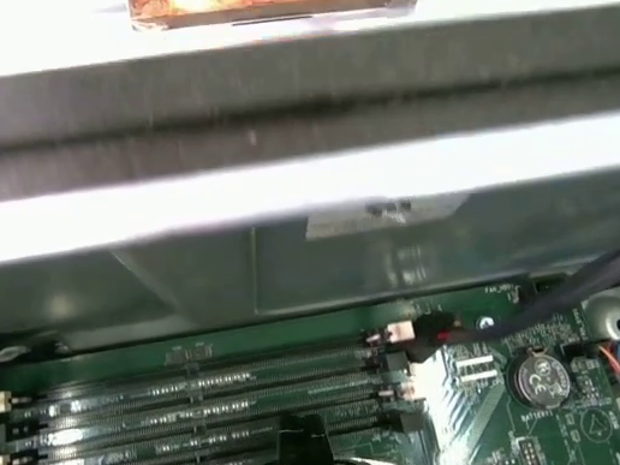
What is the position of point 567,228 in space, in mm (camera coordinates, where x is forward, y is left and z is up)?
(140, -74, 1)

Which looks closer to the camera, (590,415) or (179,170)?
(179,170)

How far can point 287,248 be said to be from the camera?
0.10 meters

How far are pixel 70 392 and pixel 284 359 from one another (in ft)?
0.26

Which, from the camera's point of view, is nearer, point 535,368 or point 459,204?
point 459,204

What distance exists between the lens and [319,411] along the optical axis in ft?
0.58

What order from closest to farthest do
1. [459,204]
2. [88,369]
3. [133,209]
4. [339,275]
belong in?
[133,209] → [459,204] → [339,275] → [88,369]

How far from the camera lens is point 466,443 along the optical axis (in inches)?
7.09

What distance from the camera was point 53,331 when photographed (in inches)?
6.05

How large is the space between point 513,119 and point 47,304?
4.83 inches

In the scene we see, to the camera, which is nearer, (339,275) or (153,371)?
(339,275)

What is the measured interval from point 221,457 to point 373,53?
16.1 cm

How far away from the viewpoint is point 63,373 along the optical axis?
0.17 metres

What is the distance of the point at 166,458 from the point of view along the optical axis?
16.6 cm

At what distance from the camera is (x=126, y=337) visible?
0.17 m

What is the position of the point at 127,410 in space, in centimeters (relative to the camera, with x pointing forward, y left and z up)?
(17.0, 6.7, -6.5)

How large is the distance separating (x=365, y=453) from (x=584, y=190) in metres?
0.12

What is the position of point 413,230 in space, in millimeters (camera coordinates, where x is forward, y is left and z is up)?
(108, -23, 1)

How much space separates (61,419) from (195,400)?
0.05 m

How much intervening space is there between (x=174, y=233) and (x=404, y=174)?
2.3 cm

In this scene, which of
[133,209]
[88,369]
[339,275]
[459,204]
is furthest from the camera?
[88,369]

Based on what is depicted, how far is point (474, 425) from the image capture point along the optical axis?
7.18 inches

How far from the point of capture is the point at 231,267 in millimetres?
107
